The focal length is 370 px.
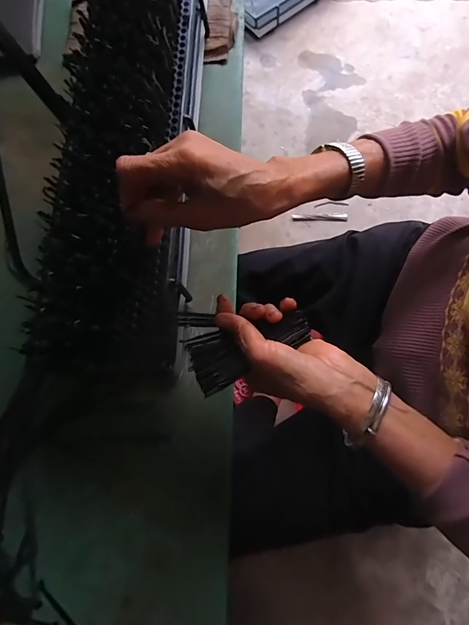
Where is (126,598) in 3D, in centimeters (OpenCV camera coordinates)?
(-10.6, 28.5, 41.4)

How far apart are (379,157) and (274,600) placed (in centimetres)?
98.8

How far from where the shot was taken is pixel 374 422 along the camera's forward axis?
289 millimetres

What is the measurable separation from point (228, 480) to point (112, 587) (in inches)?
5.93

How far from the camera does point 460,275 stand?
0.36 metres

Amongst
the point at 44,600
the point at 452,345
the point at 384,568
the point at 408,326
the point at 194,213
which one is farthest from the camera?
the point at 384,568

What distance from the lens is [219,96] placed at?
54.0 centimetres

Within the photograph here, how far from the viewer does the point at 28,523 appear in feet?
1.48

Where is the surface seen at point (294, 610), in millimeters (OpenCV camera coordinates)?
(144, 679, 913)

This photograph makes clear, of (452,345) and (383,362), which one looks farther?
(383,362)

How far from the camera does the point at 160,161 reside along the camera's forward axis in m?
0.26

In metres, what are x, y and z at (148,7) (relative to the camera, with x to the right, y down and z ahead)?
(-0.104, -0.371, 0.421)

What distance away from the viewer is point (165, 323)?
1.315 ft

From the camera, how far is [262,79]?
1.25m

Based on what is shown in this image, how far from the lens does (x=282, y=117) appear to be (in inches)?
47.47

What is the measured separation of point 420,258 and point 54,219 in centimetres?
41.1

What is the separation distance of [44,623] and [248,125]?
1264 millimetres

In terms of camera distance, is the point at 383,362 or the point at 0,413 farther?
the point at 0,413

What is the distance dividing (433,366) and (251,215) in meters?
0.24

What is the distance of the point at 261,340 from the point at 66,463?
11.51 inches

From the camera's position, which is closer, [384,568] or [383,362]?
[383,362]

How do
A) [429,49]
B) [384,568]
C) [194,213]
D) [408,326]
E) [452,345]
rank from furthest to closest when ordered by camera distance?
1. [429,49]
2. [384,568]
3. [408,326]
4. [452,345]
5. [194,213]

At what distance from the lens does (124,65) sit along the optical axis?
40.2 cm
